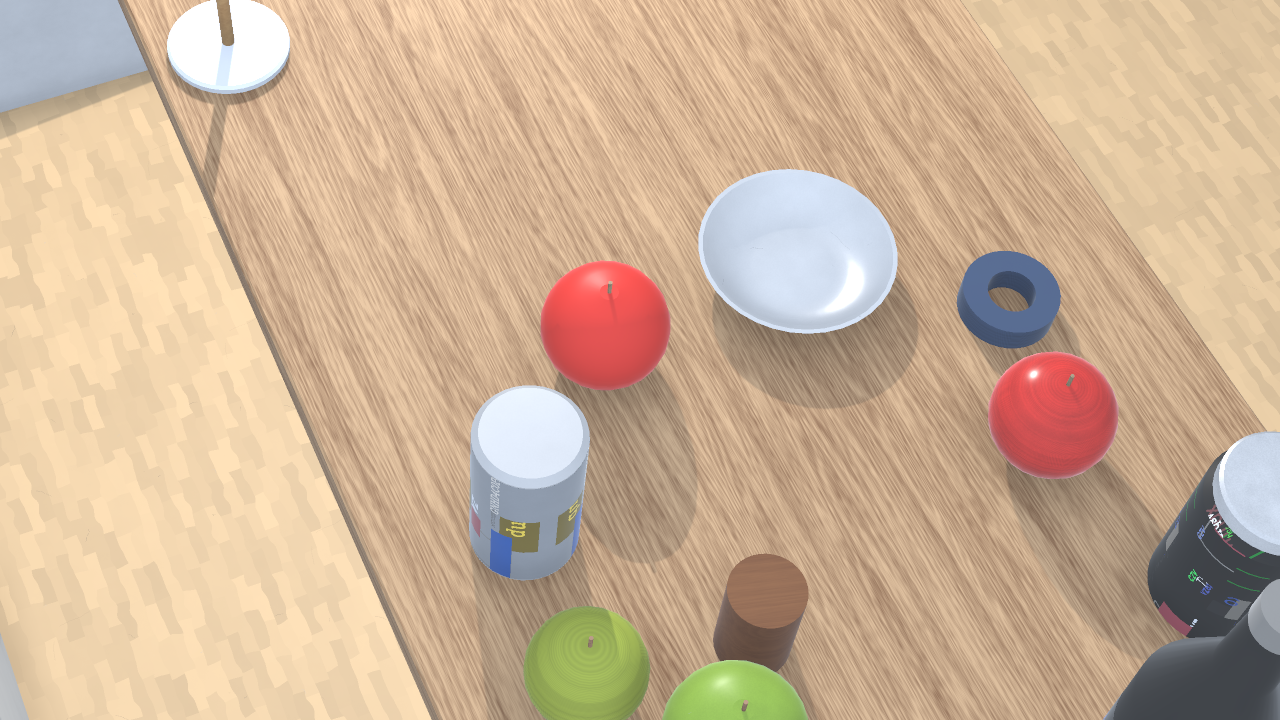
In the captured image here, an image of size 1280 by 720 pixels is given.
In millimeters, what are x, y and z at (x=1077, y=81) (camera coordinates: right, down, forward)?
(587, -374, 2674)

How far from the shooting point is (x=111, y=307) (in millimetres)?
2364

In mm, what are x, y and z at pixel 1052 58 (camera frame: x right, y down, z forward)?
(557, -407, 2693)

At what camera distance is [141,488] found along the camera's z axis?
88.17 inches

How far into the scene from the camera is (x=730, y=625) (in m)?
1.126

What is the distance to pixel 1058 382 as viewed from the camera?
120.4 cm

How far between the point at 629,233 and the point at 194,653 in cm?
102.0

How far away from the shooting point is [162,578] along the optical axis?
2.183 m

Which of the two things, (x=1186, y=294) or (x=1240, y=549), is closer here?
(x=1240, y=549)

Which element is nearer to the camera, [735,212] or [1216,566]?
[1216,566]

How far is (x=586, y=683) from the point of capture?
1.089 m

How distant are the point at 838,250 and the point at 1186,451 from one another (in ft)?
0.852

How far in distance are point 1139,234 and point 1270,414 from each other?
0.290m

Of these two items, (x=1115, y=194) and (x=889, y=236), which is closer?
(x=889, y=236)

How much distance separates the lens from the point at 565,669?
1.091 meters

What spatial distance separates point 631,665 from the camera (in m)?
1.100

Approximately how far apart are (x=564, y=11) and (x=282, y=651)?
974mm
